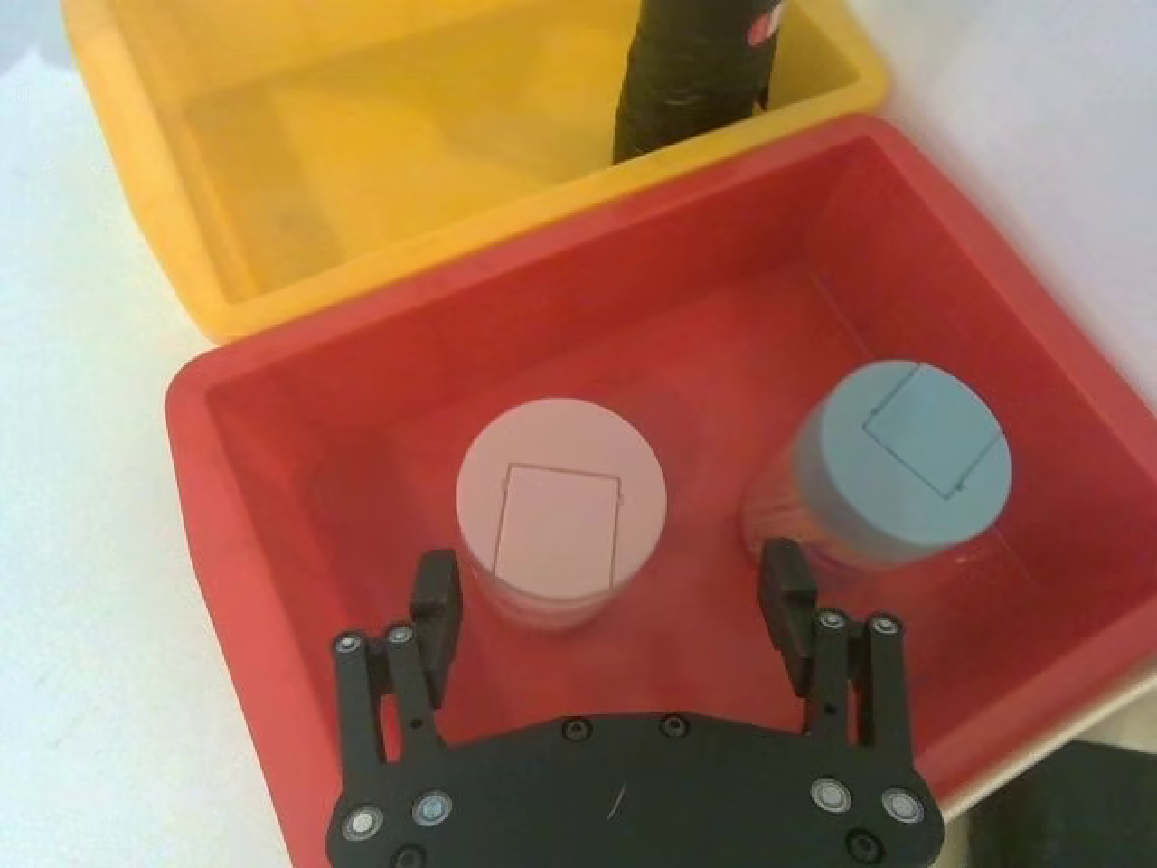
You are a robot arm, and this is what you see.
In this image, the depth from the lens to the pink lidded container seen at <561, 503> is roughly 162 mm.
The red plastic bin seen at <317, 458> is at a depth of 238 mm.
